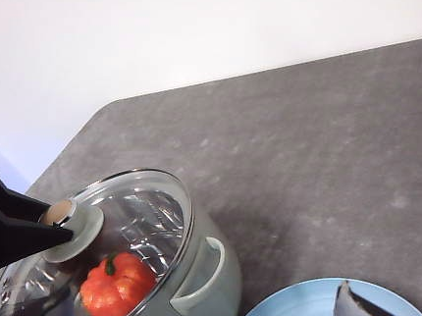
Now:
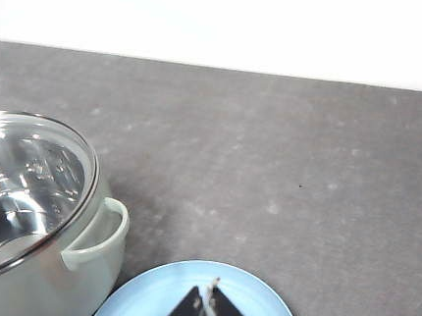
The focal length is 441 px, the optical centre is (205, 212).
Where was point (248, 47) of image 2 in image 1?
[344, 28]
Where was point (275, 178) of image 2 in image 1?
[397, 166]
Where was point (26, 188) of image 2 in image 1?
[144, 236]
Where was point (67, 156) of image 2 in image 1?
[167, 200]
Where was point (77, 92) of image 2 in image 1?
[186, 128]
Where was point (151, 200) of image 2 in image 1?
[265, 220]
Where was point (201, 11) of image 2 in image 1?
[284, 10]
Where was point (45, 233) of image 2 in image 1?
hidden
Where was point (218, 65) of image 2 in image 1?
[316, 57]
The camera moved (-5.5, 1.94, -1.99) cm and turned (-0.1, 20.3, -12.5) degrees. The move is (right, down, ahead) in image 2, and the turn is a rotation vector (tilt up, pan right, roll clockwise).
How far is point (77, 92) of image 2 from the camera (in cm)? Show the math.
Same point in image 1: (186, 128)
Lens distortion: small
Corrected for the turn = (186, 128) rotated by (0.1, -20.3, 12.5) degrees = (42, 101)
Disparity in x = 42 - 77 = -35 px
Pixels from centre = 42 - 205 = -163 px
Depth = (focal length × move right - pixels from centre × move ahead) / disparity = (441 × (-5.5) - (-163) × (-1.99)) / (-35) = (-2425.5 - 324.37) / (-35) = -2749.87 / (-35) = 78.6 cm
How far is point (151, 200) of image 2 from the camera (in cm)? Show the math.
Same point in image 1: (265, 220)
Lens distortion: small
Corrected for the turn = (265, 220) rotated by (0.1, -20.3, 12.5) degrees = (105, 215)
Disparity in x = 105 - 151 = -46 px
Pixels from centre = 105 - 205 = -100 px
Depth = (focal length × move right - pixels from centre × move ahead) / disparity = (441 × (-5.5) - (-100) × (-1.99)) / (-46) = (-2425.5 - 199) / (-46) = -2624.5 / (-46) = 57.1 cm
